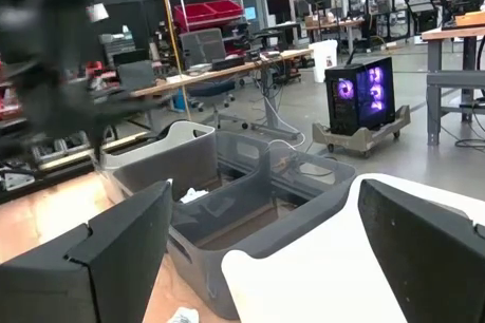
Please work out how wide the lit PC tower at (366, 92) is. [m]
0.484 meters

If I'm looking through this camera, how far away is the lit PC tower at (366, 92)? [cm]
228.1 centimeters

